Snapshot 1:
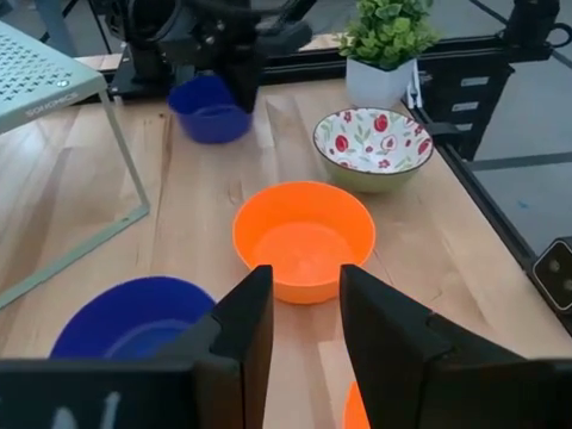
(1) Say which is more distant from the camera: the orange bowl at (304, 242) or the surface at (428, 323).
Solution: the orange bowl at (304, 242)
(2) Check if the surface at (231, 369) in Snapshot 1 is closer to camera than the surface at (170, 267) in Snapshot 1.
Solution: yes
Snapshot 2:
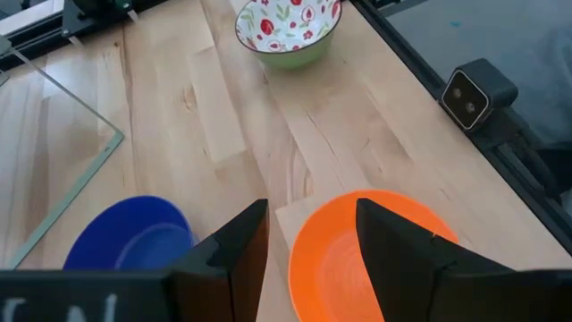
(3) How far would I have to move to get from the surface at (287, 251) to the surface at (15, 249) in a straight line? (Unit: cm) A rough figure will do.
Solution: approximately 31 centimetres
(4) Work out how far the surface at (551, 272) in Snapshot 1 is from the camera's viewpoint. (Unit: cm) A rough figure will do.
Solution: approximately 31 centimetres
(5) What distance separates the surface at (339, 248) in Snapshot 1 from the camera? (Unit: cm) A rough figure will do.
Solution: approximately 36 centimetres
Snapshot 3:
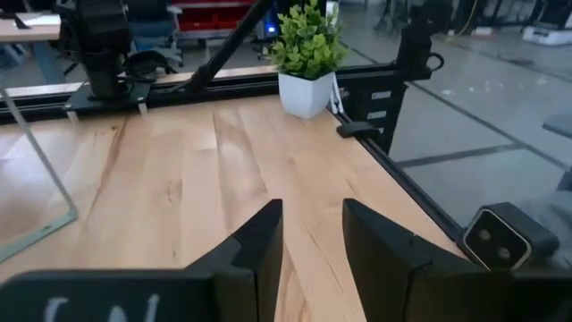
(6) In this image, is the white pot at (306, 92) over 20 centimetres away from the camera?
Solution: yes
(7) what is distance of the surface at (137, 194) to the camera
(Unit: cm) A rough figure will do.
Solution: approximately 32 centimetres
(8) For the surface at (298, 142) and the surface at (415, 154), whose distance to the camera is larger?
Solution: the surface at (415, 154)
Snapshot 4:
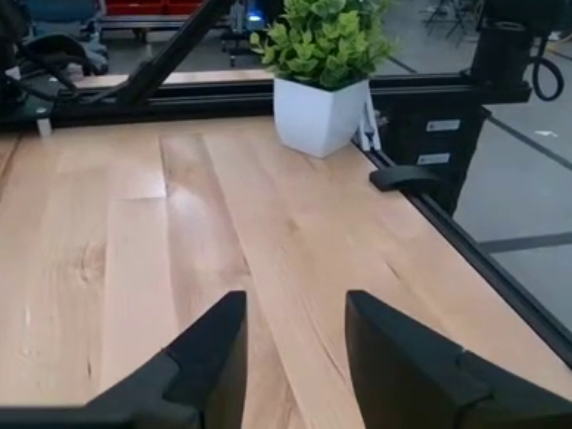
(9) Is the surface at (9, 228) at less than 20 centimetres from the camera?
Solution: no
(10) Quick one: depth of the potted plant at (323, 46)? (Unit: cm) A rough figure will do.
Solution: approximately 40 centimetres
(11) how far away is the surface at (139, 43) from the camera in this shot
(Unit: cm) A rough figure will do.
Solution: approximately 362 centimetres
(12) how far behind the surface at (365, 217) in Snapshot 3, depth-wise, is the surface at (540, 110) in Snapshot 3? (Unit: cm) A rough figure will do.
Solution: approximately 238 centimetres
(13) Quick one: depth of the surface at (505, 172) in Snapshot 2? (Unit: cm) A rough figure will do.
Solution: approximately 25 centimetres
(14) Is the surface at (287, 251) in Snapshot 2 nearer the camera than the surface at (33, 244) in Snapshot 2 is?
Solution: yes
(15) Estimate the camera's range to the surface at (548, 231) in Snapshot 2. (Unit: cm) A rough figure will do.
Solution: approximately 22 centimetres
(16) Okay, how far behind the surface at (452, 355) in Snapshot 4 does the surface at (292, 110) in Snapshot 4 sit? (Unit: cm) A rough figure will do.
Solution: approximately 37 centimetres
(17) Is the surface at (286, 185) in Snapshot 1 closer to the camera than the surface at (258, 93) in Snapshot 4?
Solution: yes
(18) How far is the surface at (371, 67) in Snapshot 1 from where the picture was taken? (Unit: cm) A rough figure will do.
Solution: approximately 49 centimetres
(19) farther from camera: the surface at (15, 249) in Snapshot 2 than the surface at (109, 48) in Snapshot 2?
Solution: no
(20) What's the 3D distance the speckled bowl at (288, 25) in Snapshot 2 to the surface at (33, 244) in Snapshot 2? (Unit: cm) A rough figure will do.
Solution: approximately 39 centimetres
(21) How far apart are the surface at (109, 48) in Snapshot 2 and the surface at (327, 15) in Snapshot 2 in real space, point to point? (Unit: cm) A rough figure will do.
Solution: approximately 35 centimetres
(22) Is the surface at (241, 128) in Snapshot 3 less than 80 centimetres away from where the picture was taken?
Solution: yes
